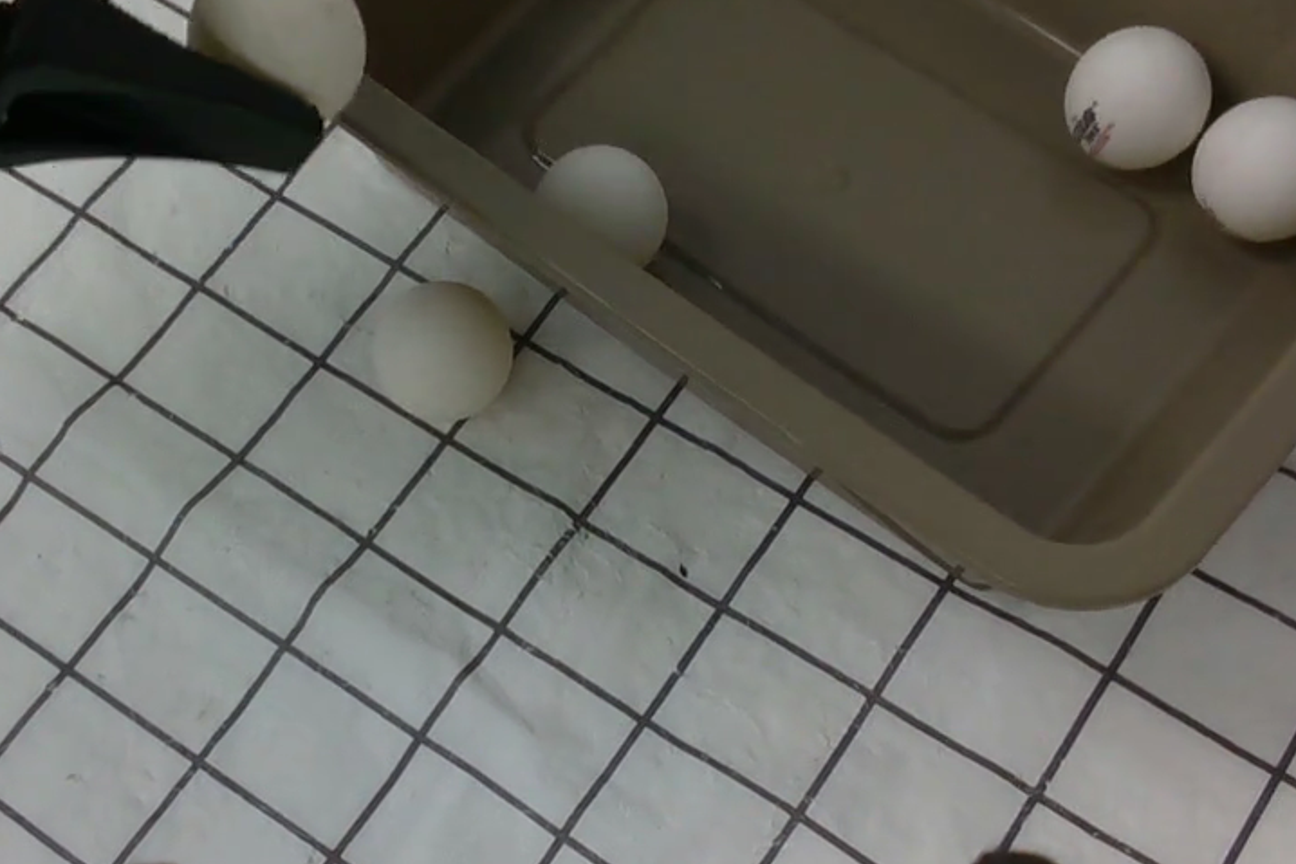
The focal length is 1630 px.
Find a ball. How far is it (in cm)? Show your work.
Position in the image: (1139, 92)
Opposite edges: (1100, 42), (1176, 156)
Size in pixels = sqrt((1176 - 1100)^2 + (156 - 42)^2) = 137 px
Physical size ≈ 4.0 cm
Depth = focal length * physical size / size in pixels = 1630 * 4.0 / 137 = 47.6 cm
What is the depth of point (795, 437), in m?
0.376
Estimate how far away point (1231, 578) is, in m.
0.446
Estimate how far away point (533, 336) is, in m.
0.488
